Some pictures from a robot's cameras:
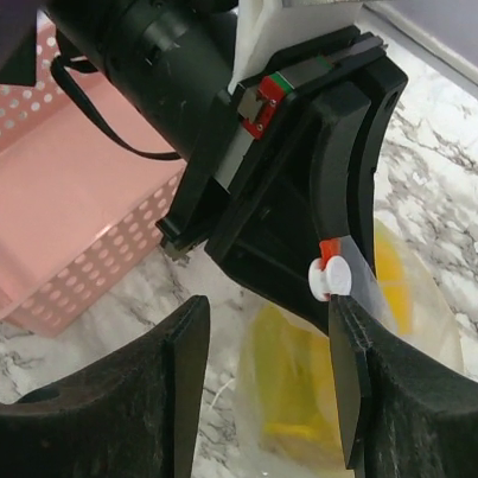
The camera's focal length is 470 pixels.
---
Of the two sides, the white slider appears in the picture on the right.
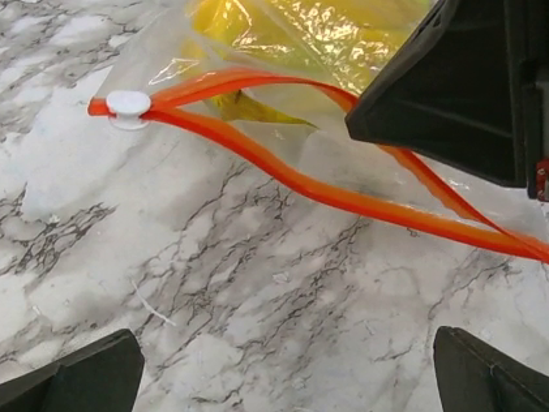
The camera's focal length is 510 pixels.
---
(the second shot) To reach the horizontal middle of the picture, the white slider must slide right.
